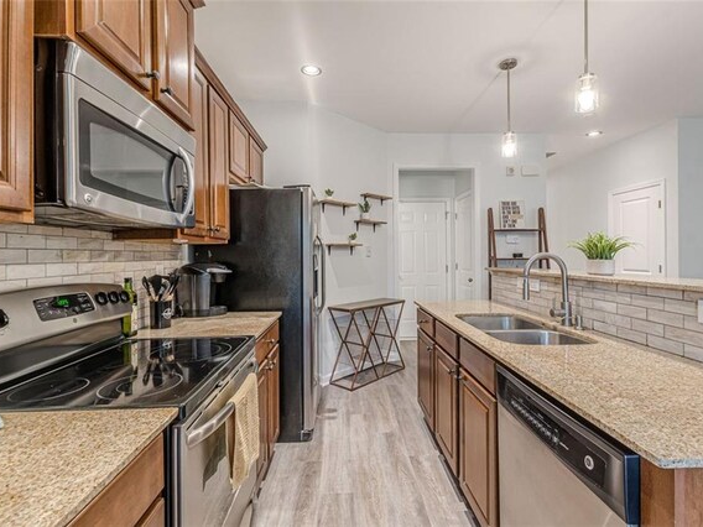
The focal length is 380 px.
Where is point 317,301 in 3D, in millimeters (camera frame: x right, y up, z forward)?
(-256, -284, 2866)

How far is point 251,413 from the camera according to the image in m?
1.55

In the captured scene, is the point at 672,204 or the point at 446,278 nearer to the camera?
the point at 672,204

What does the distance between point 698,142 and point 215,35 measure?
16.0 feet

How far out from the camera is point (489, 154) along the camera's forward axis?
4640mm

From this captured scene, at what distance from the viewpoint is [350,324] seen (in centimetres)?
378

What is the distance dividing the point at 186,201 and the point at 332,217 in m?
2.32

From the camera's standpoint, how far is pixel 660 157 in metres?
4.29

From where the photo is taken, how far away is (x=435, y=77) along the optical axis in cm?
313

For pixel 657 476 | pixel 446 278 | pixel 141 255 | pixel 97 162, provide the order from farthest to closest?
1. pixel 446 278
2. pixel 141 255
3. pixel 97 162
4. pixel 657 476

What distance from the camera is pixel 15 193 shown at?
0.84m

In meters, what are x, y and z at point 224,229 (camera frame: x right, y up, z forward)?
(-0.79, 0.21, 2.39)

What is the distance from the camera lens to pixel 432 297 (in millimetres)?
5384

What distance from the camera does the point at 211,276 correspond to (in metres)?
2.44

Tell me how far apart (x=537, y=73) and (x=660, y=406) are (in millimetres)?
2972

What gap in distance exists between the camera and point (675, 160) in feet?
13.4

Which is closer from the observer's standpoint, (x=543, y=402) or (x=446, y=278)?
(x=543, y=402)

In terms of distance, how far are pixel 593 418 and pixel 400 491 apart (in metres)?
1.50

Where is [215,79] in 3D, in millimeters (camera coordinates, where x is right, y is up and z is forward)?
(-803, 1090, 2266)

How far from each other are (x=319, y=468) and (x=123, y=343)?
1347mm

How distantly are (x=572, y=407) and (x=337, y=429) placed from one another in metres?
2.14

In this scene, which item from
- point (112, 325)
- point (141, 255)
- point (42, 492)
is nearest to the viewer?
point (42, 492)

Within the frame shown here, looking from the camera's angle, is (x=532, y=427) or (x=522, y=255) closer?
(x=532, y=427)
